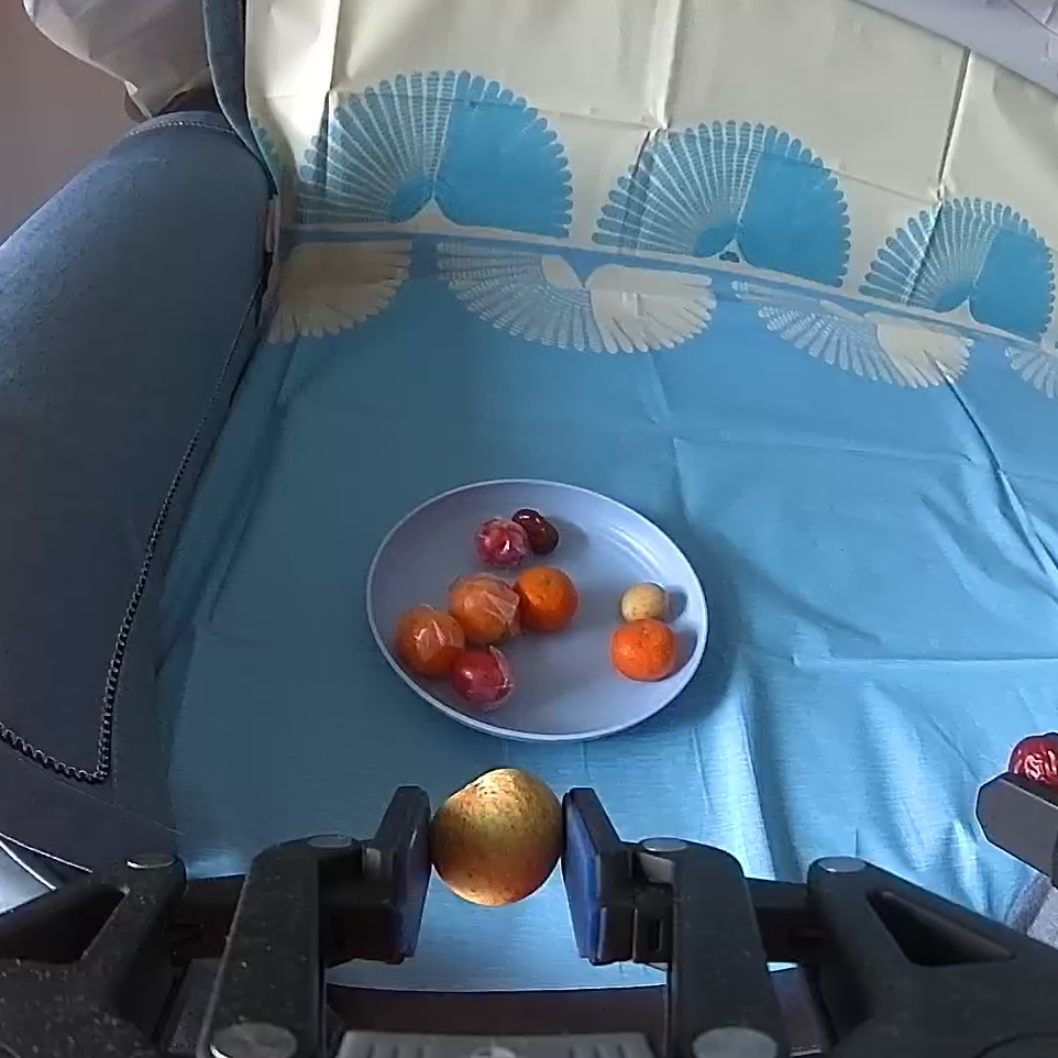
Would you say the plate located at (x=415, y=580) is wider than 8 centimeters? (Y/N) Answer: Y
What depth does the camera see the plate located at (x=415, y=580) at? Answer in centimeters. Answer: ~47.1 centimeters
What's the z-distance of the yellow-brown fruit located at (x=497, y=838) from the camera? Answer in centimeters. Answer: ~13.1 centimeters
